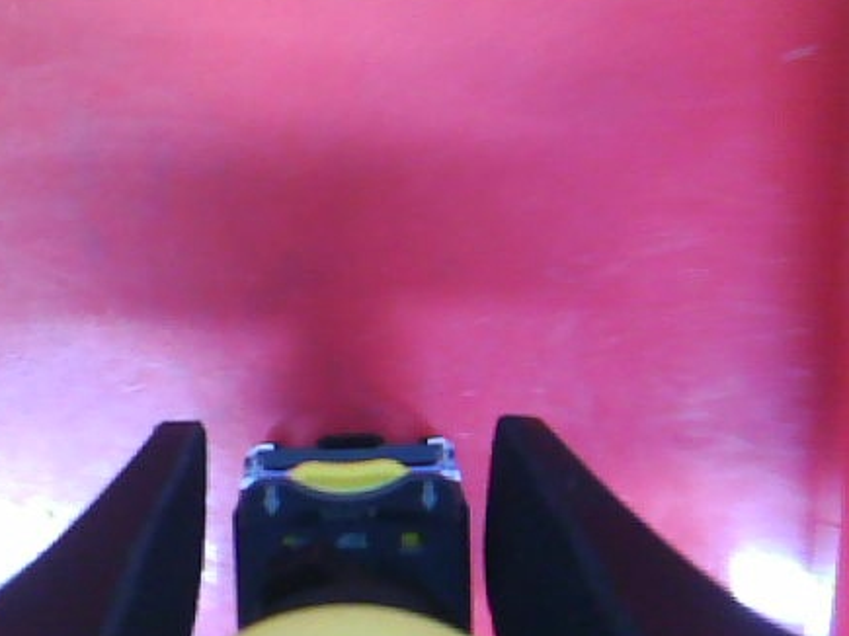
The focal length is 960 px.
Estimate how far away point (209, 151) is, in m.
0.16
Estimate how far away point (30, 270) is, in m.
0.17
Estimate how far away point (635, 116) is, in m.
0.16
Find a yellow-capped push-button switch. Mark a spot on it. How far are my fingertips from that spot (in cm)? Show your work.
Where the fingertips would meet: pixel (350, 492), depth: about 12.0 cm
Yellow-capped push-button switch: pixel (377, 473), depth: about 12.6 cm
Forward = object depth - fingertip depth = 12.6 - 12.0 = 0.6 cm
Right of the fingertips: about 0.4 cm
Down from the fingertips: about -0.1 cm
Distance = sqrt(forward^2 + right^2 + down^2) = sqrt(0.6^2 + 0.4^2 + (-0.1)^2) = 0.7 cm
